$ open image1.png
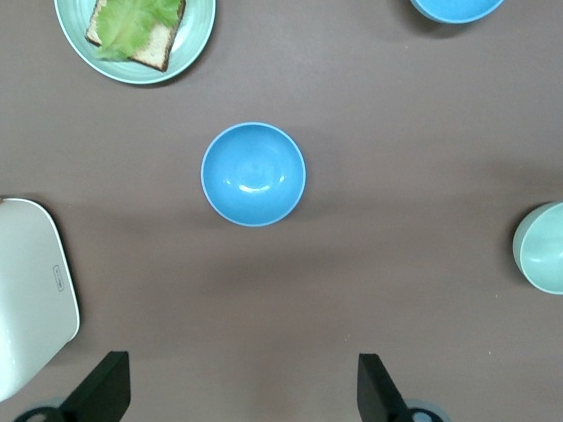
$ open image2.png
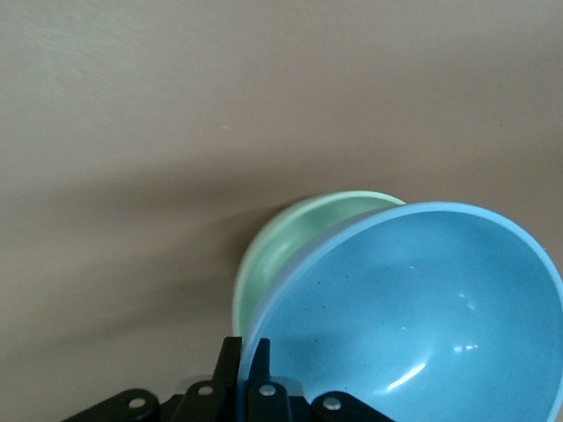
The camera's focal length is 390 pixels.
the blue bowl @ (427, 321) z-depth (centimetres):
17.2
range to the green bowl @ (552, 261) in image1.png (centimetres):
58.7
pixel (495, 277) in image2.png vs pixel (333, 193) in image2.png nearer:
pixel (495, 277) in image2.png
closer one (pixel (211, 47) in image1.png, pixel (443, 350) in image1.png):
pixel (211, 47) in image1.png
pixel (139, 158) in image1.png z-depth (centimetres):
53.8
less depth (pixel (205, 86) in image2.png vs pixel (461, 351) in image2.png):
pixel (461, 351) in image2.png
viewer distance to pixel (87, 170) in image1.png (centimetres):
53.9
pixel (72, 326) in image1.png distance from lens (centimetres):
56.2
